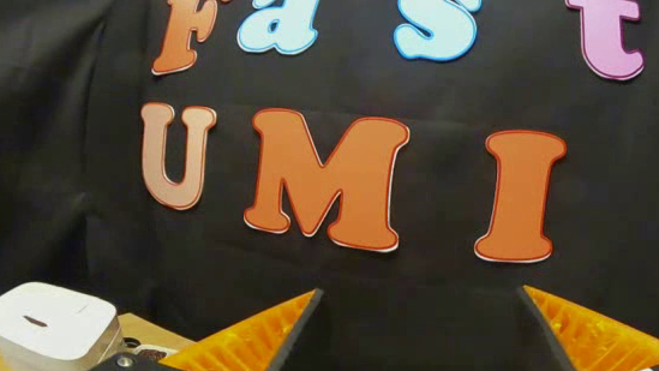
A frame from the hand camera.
Which one is deeper in the image, point (121, 249) or point (478, 70)?

Point (121, 249)

Which is the far one, point (436, 96) or point (263, 129)?

Point (263, 129)

Is point (322, 77) in front of point (595, 91), as seen from the camera? Answer yes or no.

No

How far is point (645, 179) from where the picture was taken? Round it. Don't use digits.

Fifty-nine centimetres

